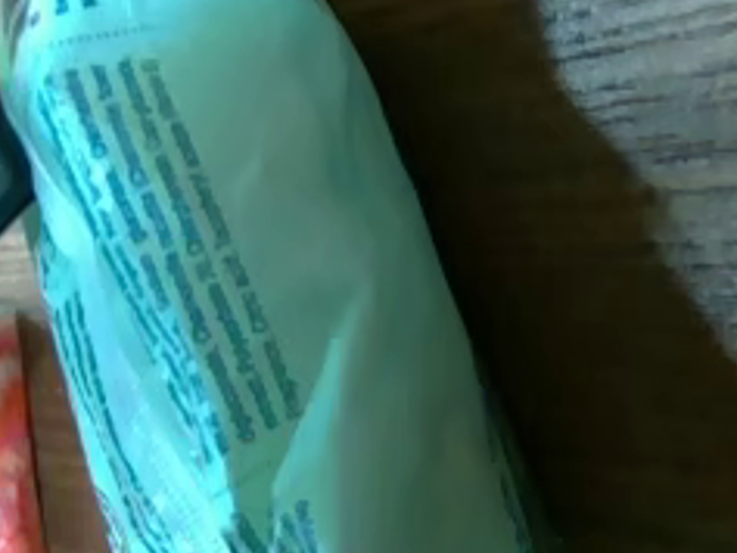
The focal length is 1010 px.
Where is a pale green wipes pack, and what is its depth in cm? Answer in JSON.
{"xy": [290, 436], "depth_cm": 9.4}
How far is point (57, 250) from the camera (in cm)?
10.8
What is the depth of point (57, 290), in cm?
11.1
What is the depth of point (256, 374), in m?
0.095
